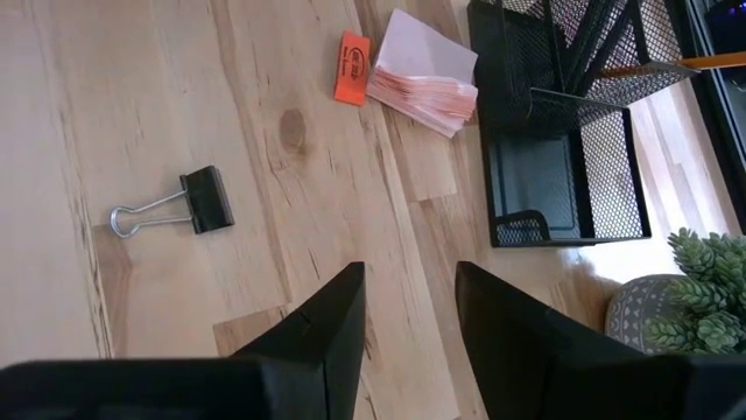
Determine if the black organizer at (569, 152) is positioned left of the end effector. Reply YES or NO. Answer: NO
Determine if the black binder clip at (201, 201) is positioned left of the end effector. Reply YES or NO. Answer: YES
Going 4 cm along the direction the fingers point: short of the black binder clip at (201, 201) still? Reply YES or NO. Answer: YES
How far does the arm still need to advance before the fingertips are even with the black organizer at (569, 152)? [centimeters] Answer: 22.8 cm
